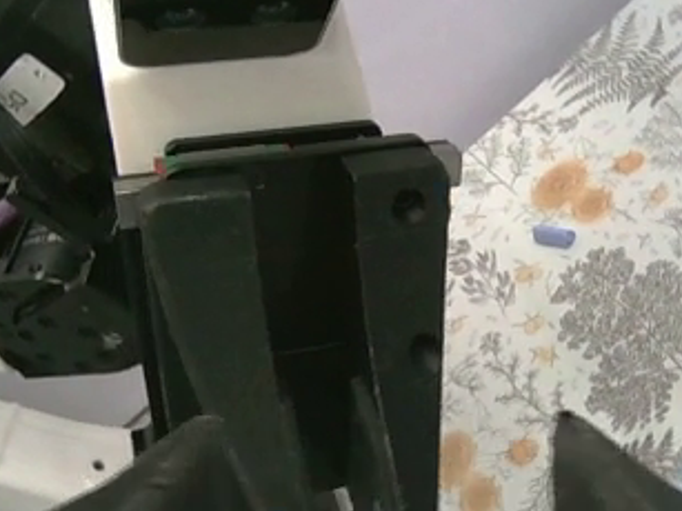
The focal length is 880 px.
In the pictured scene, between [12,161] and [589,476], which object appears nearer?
[589,476]

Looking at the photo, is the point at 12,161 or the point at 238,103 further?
the point at 12,161

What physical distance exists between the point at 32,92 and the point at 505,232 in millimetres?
459

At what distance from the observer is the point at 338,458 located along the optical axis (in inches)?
8.12

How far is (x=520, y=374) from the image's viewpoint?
0.556 meters

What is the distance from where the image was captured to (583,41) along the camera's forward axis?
756mm

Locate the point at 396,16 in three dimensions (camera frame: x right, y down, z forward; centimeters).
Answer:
(4.5, -18.9, 70.9)

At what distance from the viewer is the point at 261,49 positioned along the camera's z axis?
191 millimetres

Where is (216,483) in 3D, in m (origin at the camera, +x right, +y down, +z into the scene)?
(-0.019, 0.035, 0.135)

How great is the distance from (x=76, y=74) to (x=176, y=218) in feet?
0.271

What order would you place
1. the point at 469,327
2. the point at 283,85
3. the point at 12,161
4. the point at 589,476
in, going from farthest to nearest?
the point at 469,327, the point at 12,161, the point at 283,85, the point at 589,476

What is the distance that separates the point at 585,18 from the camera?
0.745 metres

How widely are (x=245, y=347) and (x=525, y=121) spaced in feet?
1.877

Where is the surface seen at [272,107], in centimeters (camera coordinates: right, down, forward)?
(-1.5, -3.3, 19.9)

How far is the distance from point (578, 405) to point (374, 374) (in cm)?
35.7

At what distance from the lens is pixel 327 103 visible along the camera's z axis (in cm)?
20.2

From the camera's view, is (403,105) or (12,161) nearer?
(12,161)

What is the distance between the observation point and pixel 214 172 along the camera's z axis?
0.185 m

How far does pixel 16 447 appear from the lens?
1.521ft

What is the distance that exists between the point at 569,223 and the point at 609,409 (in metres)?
0.159

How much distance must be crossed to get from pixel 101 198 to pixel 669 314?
354 millimetres

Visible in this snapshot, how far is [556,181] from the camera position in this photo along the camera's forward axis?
64.3 centimetres

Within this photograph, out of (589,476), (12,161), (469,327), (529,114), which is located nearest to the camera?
(589,476)
